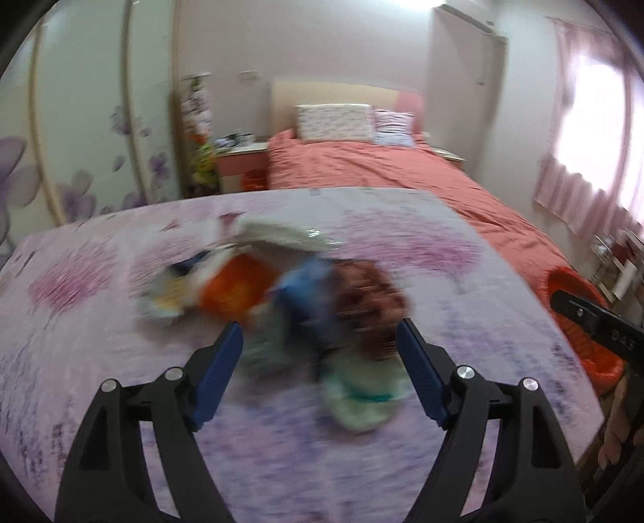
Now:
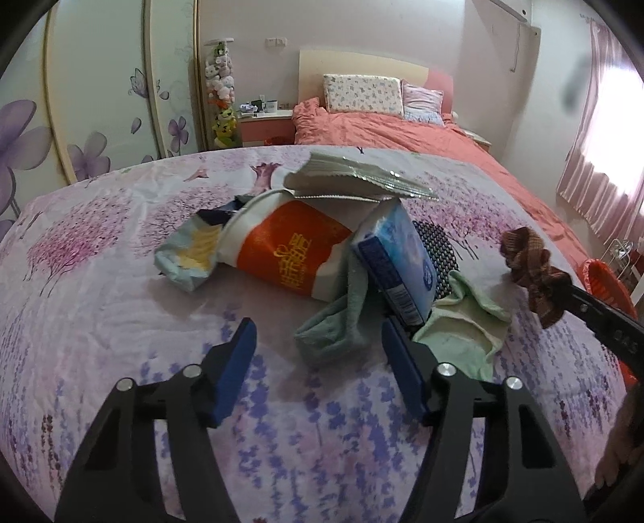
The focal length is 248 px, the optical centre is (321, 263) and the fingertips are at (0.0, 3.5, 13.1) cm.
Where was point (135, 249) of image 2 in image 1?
[124, 292]
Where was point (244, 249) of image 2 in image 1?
[203, 295]
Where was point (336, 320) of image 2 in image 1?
[269, 345]
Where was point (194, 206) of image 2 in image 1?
[170, 255]
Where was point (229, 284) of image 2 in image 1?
[196, 320]
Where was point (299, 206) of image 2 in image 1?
[246, 258]
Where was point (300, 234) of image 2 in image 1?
[245, 282]
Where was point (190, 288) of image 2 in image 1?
[168, 324]
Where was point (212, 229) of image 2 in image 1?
[181, 279]
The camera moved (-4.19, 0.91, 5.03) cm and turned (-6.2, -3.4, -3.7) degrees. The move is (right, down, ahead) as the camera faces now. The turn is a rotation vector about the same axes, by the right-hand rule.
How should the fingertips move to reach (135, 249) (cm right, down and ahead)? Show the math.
Same point in image 1: (124, 292)
Lens distortion: too large to triangulate
Depth ≈ 19.7 cm
Right of the camera ≈ -18.7 cm
Down from the camera ≈ -1.4 cm
Offset = (right, down, depth) - fingertips = (-18.7, -1.4, 19.7) - (0.0, 3.5, 13.1) = (-18.7, -4.9, 6.6) cm
Between the fingers? no
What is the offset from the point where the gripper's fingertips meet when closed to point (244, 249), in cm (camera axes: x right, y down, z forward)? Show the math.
Same point in image 1: (203, 295)
Lens distortion: too large to triangulate
Depth ≈ 15.4 cm
Right of the camera = (x - centre x) × depth / focal length = (244 - 321) × 15.4 / 248 = -4.8 cm
Down from the camera = (y - centre y) × depth / focal length = (249 - 263) × 15.4 / 248 = -0.9 cm
Offset = (right, down, depth) - fingertips = (-4.8, -0.9, 15.4) - (0.0, 3.5, 13.1) = (-4.8, -4.4, 2.3) cm
Between the fingers? no
